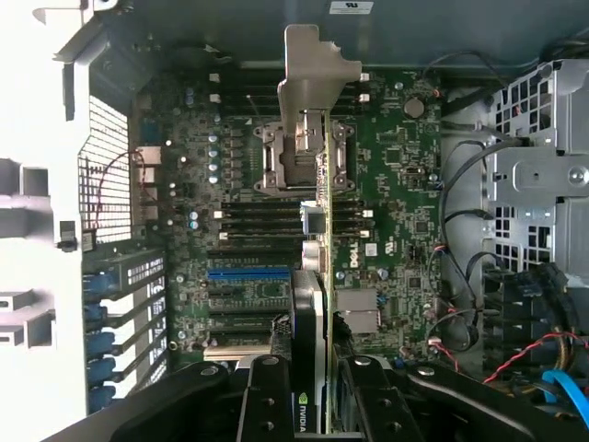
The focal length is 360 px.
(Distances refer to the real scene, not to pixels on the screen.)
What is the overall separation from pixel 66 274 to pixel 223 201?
0.173 m

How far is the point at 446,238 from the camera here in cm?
39.1

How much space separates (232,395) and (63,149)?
0.655 ft

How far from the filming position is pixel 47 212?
1.243 feet

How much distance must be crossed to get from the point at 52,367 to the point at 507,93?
55.8 cm

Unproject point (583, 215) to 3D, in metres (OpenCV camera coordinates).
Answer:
(0.245, -0.009, 0.303)

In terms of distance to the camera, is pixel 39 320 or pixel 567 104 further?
pixel 39 320

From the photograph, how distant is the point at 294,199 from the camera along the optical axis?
371 mm

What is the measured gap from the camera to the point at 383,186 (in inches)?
14.78

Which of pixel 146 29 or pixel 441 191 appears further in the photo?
pixel 441 191

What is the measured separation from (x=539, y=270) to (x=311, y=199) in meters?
0.210

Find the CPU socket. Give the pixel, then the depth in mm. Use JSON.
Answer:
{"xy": [289, 157], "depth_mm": 368}

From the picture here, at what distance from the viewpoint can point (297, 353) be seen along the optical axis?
0.434ft

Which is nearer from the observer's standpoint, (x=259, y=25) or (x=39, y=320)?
(x=259, y=25)

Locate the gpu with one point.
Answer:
[319, 231]

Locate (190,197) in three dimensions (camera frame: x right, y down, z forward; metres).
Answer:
(-0.105, -0.028, 0.369)

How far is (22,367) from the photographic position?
0.386 metres

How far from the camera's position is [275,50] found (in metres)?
0.334

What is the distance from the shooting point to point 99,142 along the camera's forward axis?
275mm
